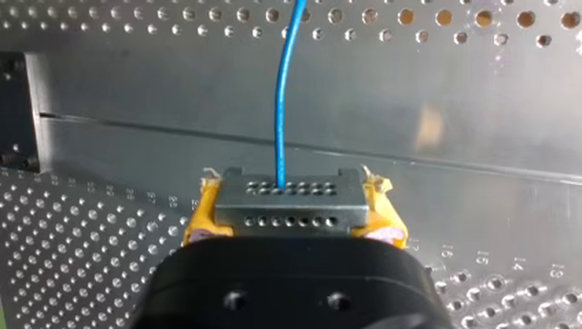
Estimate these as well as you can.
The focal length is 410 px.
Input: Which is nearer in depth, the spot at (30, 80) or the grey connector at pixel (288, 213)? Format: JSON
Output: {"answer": "grey connector at pixel (288, 213)"}
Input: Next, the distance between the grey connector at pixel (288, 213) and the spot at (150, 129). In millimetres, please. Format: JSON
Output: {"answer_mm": 251}
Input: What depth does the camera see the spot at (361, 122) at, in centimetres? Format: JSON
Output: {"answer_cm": 27.7}
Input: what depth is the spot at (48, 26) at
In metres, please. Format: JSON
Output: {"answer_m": 0.346}
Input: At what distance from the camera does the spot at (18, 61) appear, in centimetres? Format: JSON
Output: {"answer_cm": 33.9}
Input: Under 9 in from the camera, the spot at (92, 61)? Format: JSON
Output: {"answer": false}
